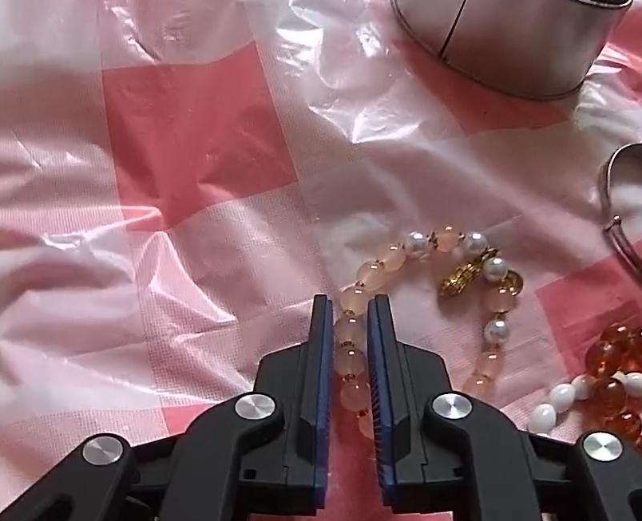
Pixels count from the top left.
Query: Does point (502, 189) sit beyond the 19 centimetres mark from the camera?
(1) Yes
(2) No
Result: (2)
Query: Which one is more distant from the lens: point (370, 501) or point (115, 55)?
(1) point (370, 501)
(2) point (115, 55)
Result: (2)
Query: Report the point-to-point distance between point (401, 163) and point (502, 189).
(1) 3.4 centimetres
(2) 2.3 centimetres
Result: (1)
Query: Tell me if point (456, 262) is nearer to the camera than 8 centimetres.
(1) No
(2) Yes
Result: (1)
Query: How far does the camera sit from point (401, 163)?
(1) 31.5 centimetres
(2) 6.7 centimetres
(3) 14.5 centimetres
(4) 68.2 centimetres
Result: (3)
